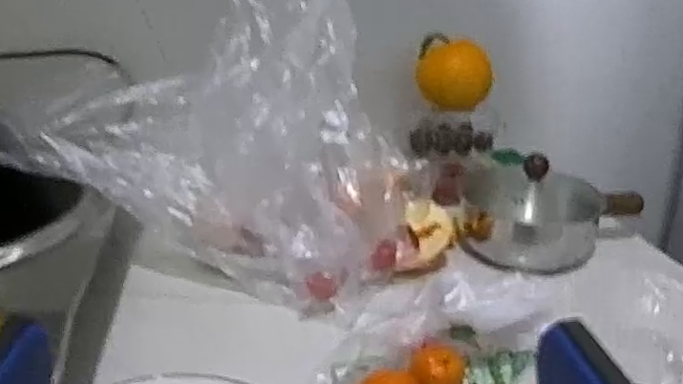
If this photo were flipped left to right, which half would the biggest orange at x=455, y=75 appear in, left or right?
a) left
b) right
a
Turned upside down by a half turn, would the image show the biggest orange at x=455, y=75 in its right half?
a) yes
b) no
b
